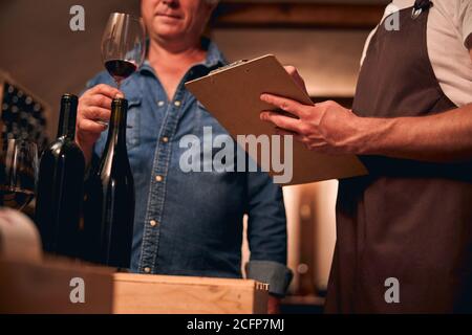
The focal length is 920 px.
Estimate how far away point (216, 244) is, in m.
2.112
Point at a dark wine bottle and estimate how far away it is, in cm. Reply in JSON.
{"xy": [111, 197], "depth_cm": 163.6}
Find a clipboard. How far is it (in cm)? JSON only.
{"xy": [247, 109], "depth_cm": 173.4}
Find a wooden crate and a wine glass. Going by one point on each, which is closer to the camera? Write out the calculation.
Wooden crate: at (187, 295), depth ≈ 133.1 cm
Wine glass: at (123, 45), depth ≈ 173.9 cm
Comparison: 133.1 < 173.9
Answer: wooden crate
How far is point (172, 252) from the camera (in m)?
2.096
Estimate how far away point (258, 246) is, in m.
2.205
